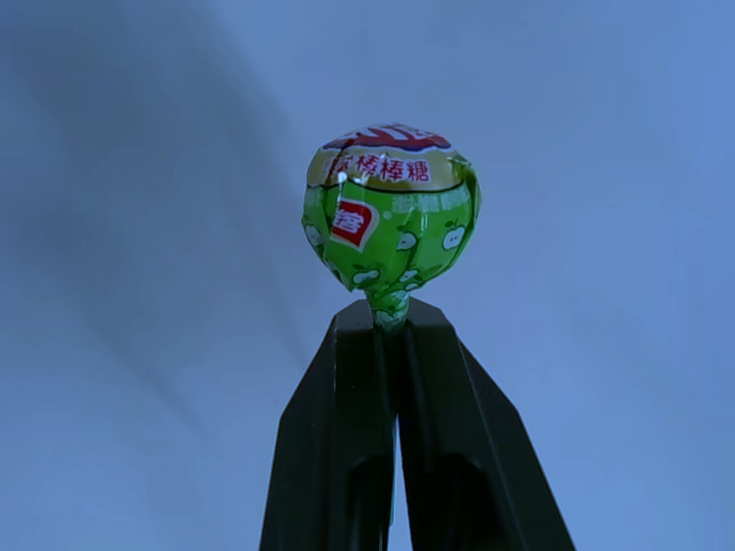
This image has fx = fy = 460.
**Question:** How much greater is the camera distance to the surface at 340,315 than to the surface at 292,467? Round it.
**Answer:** It's 2cm farther away.

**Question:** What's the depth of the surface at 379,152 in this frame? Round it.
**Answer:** That's 7cm.

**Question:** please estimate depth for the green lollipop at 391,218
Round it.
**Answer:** I'd say 7cm.

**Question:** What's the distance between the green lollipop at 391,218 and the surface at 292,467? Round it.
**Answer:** Looks like 4cm.

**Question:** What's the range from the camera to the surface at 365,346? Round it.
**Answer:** About 8cm from the camera.

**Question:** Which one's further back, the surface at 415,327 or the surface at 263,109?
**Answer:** Probably the surface at 263,109.

